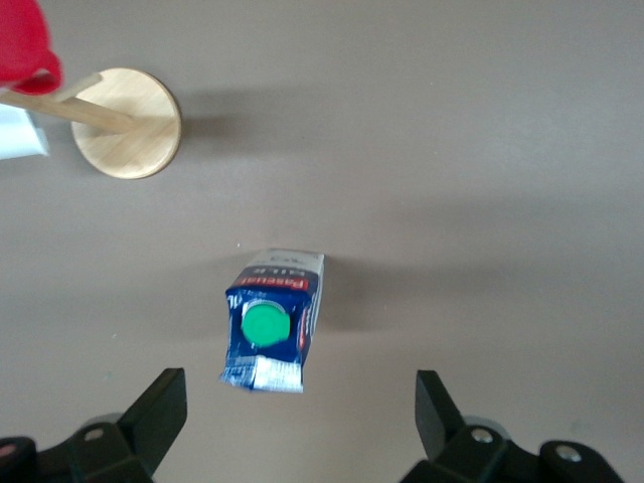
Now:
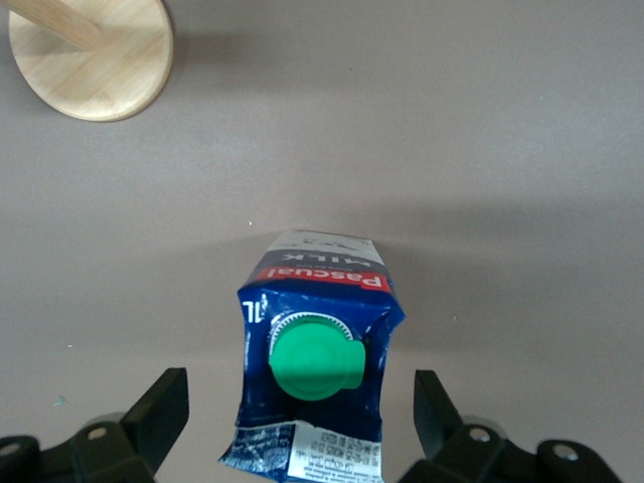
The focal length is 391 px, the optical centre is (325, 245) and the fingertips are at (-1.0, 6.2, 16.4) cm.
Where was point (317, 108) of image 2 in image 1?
[282, 164]
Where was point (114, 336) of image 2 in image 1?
[145, 327]
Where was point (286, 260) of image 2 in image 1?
[254, 272]
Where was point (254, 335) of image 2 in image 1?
[233, 316]
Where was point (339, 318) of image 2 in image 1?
[278, 304]
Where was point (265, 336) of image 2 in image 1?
[239, 316]
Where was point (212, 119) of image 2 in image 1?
[209, 175]
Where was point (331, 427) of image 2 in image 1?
[275, 357]
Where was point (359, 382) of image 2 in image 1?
[287, 337]
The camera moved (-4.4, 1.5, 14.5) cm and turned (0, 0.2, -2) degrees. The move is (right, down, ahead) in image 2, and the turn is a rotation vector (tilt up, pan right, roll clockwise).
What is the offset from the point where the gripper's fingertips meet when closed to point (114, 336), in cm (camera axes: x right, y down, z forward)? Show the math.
In image 1: (145, 327)
Lens distortion: small
With the camera's turn undone = (145, 327) rotated by (0, -0.2, 2) degrees = (141, 321)
Parallax in x = 141 - 114 = 27 px
Pixels from centre = 141 - 325 = -184 px
Depth = (focal length * move right - pixels from centre * move ahead) / parallax = (391 * (-4.4) - (-184) * 14.5) / 27 = (-1720.4 - (-2668)) / 27 = 947.6 / 27 = 35.1 cm
Right of the camera ≈ -19.1 cm
Down from the camera ≈ 8.3 cm
From the fingertips = (right, down, depth) - fingertips = (-19.1, 8.3, 35.1) - (-1.0, 6.2, 16.4) = (-18.1, 2.1, 18.7) cm
Between the fingers? no
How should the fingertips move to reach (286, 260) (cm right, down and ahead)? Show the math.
In image 1: (254, 272)
Lens distortion: small
With the camera's turn undone = (254, 272) rotated by (0, -0.2, 2) degrees = (252, 269)
Parallax in x = 252 - 286 = -34 px
Pixels from centre = 252 - 325 = -73 px
Depth = (focal length * move right - pixels from centre * move ahead) / parallax = (391 * (-4.4) - (-73) * 14.5) / (-34) = (-1720.4 - (-1058.5)) / (-34) = -661.9 / (-34) = 19.5 cm
Right of the camera = (x - centre x) * depth / focal length = (286 - 325) * 19.5 / 391 = -1.9 cm
Down from the camera = (y - centre y) * depth / focal length = (260 - 245) * 19.5 / 391 = 0.7 cm
From the fingertips = (right, down, depth) - fingertips = (-1.9, 0.7, 19.5) - (-1.0, 6.2, 16.4) = (-0.9, -5.5, 3.1) cm
Between the fingers? no
